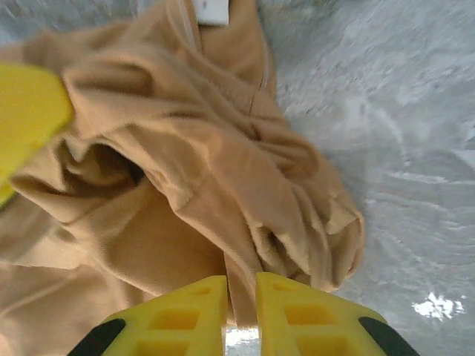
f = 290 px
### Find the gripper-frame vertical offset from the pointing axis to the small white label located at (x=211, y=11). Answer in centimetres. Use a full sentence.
The gripper's vertical error to the small white label located at (x=211, y=11), expressed in its own frame, is 8.7 centimetres up.

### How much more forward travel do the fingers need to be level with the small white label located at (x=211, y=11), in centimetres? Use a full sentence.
Ignoring sideways offset, the small white label located at (x=211, y=11) is ahead of the fingertips along the approach axis by 11.0 centimetres.

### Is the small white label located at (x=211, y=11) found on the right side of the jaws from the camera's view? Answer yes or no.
no

